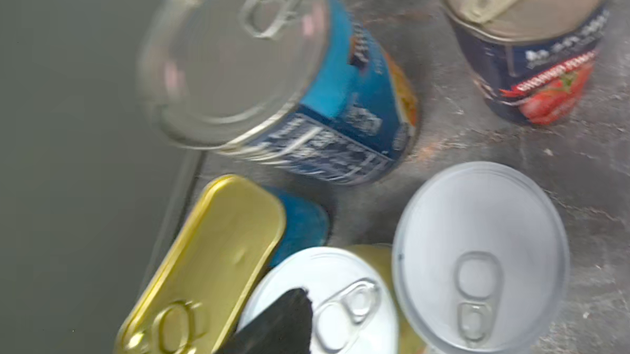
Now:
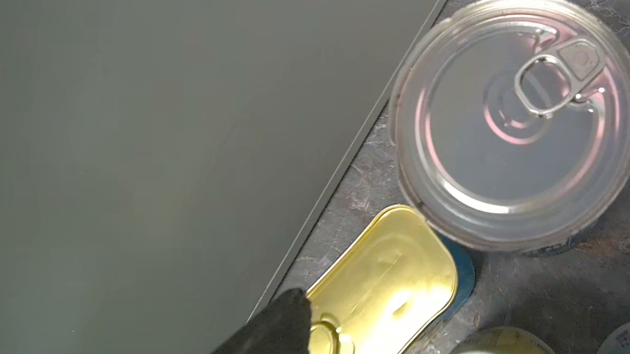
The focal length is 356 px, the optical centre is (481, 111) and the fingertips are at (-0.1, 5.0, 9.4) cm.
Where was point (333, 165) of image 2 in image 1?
[169, 183]
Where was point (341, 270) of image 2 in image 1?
[184, 254]
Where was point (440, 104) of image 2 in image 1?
[188, 62]
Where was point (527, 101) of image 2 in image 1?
[253, 31]
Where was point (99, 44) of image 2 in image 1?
out of view
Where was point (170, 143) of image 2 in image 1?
out of view
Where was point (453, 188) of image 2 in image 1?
[210, 118]
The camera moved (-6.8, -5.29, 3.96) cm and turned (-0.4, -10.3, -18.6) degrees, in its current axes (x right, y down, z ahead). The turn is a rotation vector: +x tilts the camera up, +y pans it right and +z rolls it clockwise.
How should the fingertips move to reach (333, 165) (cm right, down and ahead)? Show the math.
Same point in image 1: (169, 183)
Lens distortion: small
Corrected for the turn = (169, 183) rotated by (0.4, 10.3, 18.6) degrees = (262, 91)
Parallax in y = 91 - 165 = -74 px
Pixels from centre = 91 - 111 = -20 px
Depth = (focal length × move down - pixels from centre × move ahead) / parallax = (356 × (-5.29) - (-20) × 3.96) / (-74) = (-1883.24 - (-79.2)) / (-74) = -1804.04 / (-74) = 24.4 cm
Right of the camera ≈ -10.1 cm
Down from the camera ≈ 3.5 cm
Offset = (right, down, depth) - fingertips = (-10.1, 3.5, 24.4) - (-0.1, 5.0, 9.4) = (-10.0, -1.5, 15.0) cm
Between the fingers? no
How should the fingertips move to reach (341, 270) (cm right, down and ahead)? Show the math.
Same point in image 1: (184, 254)
Lens distortion: small
Corrected for the turn = (184, 254) rotated by (0.4, 10.3, 18.6) degrees = (254, 154)
Parallax in y = 154 - 270 = -116 px
Pixels from centre = 154 - 111 = 43 px
Depth = (focal length × move down - pixels from centre × move ahead) / parallax = (356 × (-5.29) - 43 × 3.96) / (-116) = (-1883.24 - 170.28) / (-116) = -2053.52 / (-116) = 17.7 cm
Right of the camera ≈ -7.0 cm
Down from the camera ≈ 7.4 cm
Offset = (right, down, depth) - fingertips = (-7.0, 7.4, 17.7) - (-0.1, 5.0, 9.4) = (-6.9, 2.4, 8.3) cm
Between the fingers? no
